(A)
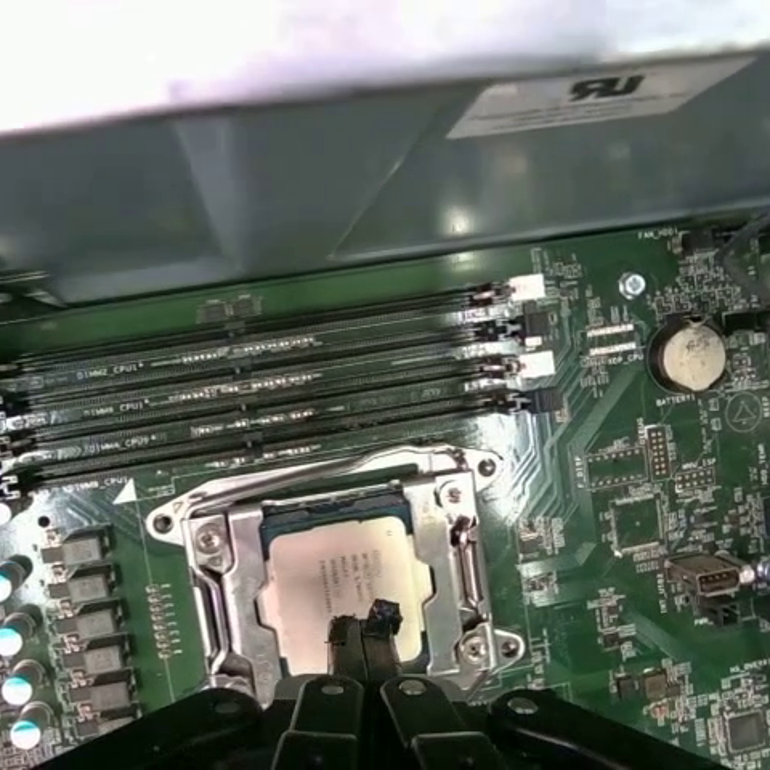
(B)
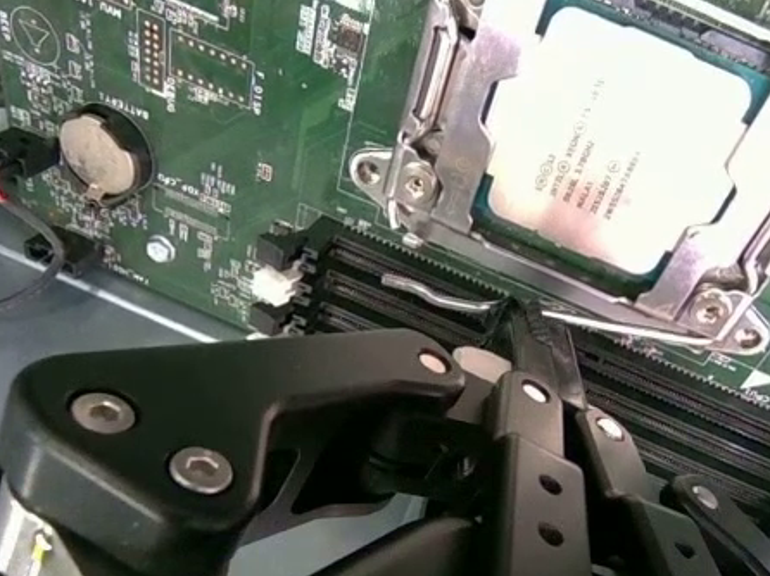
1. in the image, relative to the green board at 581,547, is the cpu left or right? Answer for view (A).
left
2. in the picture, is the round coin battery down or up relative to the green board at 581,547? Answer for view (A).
up
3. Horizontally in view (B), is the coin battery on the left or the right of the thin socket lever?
left
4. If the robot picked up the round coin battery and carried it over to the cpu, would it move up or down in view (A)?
down
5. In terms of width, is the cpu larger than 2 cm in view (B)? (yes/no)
Yes.
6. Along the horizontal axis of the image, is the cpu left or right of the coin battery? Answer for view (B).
right
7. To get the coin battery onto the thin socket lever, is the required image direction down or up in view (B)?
down
